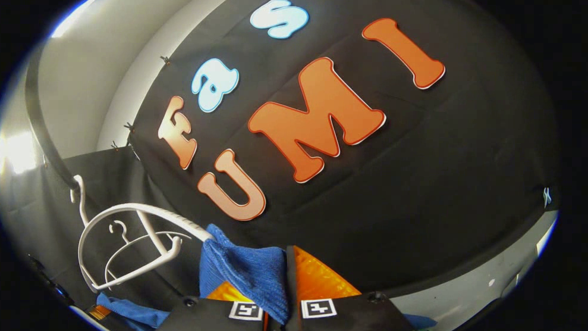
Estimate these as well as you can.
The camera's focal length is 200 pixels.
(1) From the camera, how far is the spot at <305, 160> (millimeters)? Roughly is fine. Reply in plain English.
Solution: I'd estimate 648mm.
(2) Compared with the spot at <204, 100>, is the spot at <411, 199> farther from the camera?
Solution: no
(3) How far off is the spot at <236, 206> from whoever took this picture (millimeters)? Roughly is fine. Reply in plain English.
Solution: Somewhere near 780mm.
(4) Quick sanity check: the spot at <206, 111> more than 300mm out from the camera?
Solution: yes
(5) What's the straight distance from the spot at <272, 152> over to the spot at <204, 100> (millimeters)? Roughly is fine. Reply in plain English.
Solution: ~400mm
